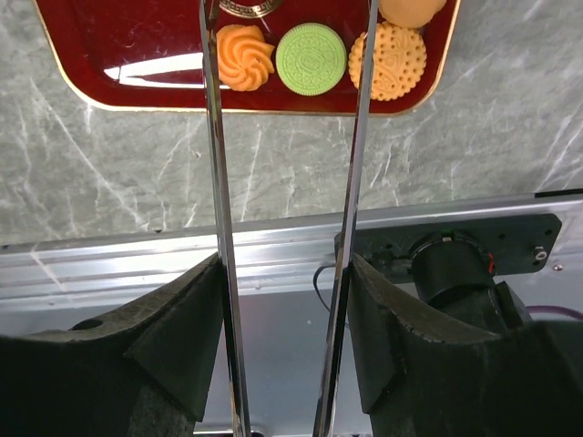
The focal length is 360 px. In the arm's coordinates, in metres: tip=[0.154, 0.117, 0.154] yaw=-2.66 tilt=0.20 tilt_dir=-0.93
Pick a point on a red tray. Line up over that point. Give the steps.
Red tray: pixel (102, 40)
Going straight down, the gripper lands at: (299, 117)
Offset right in the picture ≈ -0.126 m
Offset up in the picture ≈ 0.055 m
Picture right, in the arm's axes = (cos(yaw), sin(yaw)) = (cos(-2.66), sin(-2.66)) = (-0.886, -0.463)
Picture up, in the arm's axes = (-sin(yaw), cos(yaw)) = (0.463, -0.886)
Move = offset right × picture right + offset up × picture up = -0.126 × (-0.886, -0.463) + 0.055 × (0.463, -0.886) = (0.137, 0.010) m
New position = tip + move = (0.154, 0.117) + (0.137, 0.010) = (0.291, 0.127) m
Distance to move = √(0.137² + 0.010²) = 0.137 m
Lined up to begin with (within 0.02 m)? 0.137 ≥ 0.02, so no
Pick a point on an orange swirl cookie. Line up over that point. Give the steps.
Orange swirl cookie: pixel (246, 66)
Going straight down, the gripper lands at: (299, 117)
Offset right in the picture ≈ -0.033 m
Offset up in the picture ≈ 0.041 m
Picture right, in the arm's axes = (cos(yaw), sin(yaw)) = (cos(-2.66), sin(-2.66)) = (-0.886, -0.463)
Picture up, in the arm's axes = (-sin(yaw), cos(yaw)) = (0.463, -0.886)
Move = offset right × picture right + offset up × picture up = -0.033 × (-0.886, -0.463) + 0.041 × (0.463, -0.886) = (0.048, -0.021) m
New position = tip + move = (0.154, 0.117) + (0.048, -0.021) = (0.202, 0.096) m
Distance to move = √(0.048² + (-0.021)²) = 0.052 m
Lined up to begin with (within 0.02 m)? 0.052 ≥ 0.02, so no
